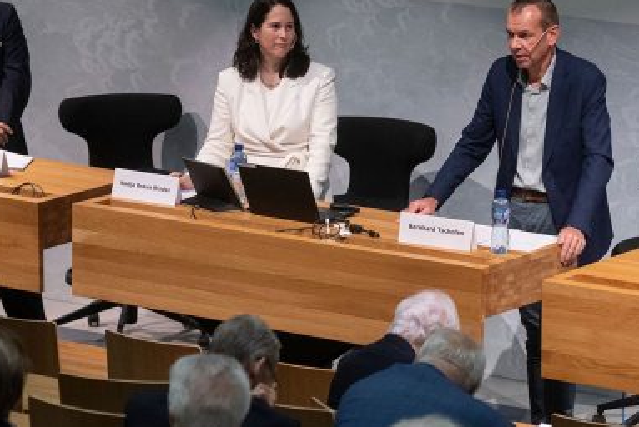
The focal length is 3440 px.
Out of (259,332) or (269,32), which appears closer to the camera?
(259,332)

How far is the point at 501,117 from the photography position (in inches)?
511

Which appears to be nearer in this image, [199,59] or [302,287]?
[302,287]

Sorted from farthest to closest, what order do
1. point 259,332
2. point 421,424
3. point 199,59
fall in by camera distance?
point 199,59 → point 259,332 → point 421,424

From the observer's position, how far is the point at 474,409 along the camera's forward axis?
735 cm

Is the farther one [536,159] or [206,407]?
[536,159]

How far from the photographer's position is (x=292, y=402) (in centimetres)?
1033

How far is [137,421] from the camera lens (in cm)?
795

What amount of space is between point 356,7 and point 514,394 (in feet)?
7.28

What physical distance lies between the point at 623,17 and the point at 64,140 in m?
4.02

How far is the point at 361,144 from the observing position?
1502 centimetres

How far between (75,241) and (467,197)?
3064 mm

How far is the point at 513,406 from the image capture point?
1429 cm

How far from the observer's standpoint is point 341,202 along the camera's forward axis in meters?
14.0

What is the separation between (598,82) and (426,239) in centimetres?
121

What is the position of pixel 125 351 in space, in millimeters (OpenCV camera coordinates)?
(-590, 419, 10508)

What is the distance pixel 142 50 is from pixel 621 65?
128 inches

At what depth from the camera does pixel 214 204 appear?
12.9 metres

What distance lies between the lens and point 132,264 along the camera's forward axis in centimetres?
1267

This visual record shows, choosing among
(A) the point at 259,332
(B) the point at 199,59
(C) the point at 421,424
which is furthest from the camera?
(B) the point at 199,59

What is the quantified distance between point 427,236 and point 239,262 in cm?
76

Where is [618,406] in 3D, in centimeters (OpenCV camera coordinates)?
(114, 74, 1312)

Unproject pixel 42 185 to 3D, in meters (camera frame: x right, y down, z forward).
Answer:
(-1.08, -0.11, 13.43)
